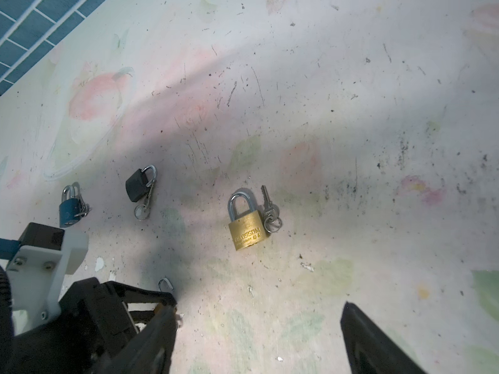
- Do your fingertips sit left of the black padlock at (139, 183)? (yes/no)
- no
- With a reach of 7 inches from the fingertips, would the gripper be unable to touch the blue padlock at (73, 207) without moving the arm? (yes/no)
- yes
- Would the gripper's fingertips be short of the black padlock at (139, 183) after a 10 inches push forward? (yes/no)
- no
